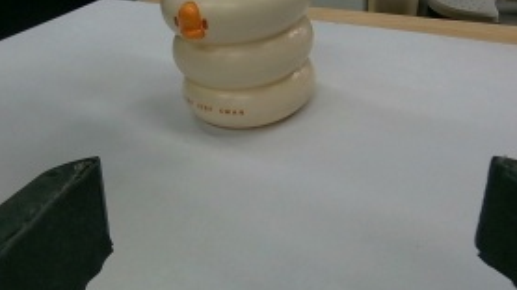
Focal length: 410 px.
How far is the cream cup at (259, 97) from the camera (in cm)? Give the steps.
Physical size: about 9.0 cm
Edge pixels: (191, 107), (312, 90)
Apparent size = sqrt((312 - 191)^2 + (107 - 90)^2) = 122 px
Depth = focal length * physical size / apparent size = 410 * 9.0 / 122 = 30.2 cm
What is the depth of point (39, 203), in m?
0.07
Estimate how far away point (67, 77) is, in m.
0.41
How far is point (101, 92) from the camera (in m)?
0.38
